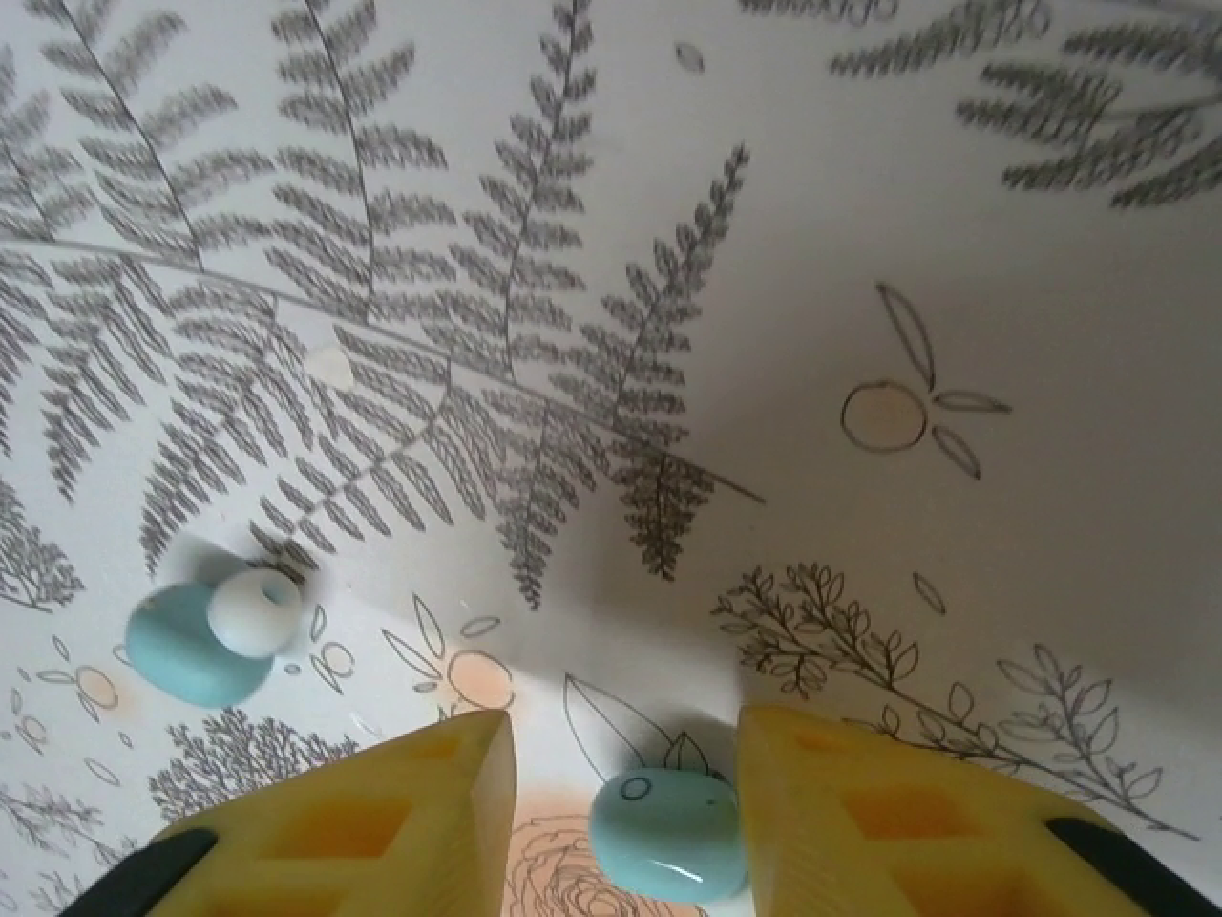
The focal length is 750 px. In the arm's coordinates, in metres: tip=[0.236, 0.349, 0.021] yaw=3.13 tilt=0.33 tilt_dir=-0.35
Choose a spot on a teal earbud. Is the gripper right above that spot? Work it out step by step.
Teal earbud: pixel (667, 837)
Spot straight below the gripper: (643, 702)
Gap right in the picture ≈ 0.006 m
Gap up in the picture ≈ -0.012 m
Picture right, in the arm's axes = (cos(yaw), sin(yaw)) = (cos(3.13), sin(3.13)) = (-1.000, 0.012)
Picture up, in the arm's axes = (-sin(yaw), cos(yaw)) = (-0.012, -1.000)
Move = gap right * picture right + gap up * picture up = 0.006 * (-1.000, 0.012) + (-0.012) * (-0.012, -1.000) = (-0.006, 0.012) m
New position = tip + move = (0.236, 0.349) + (-0.006, 0.012) = (0.230, 0.361) m
Length of the move = sqrt((-0.006)^2 + 0.012^2) = 0.013 m
Lined up (within 0.02 m)? 0.013 < 0.02, so yes
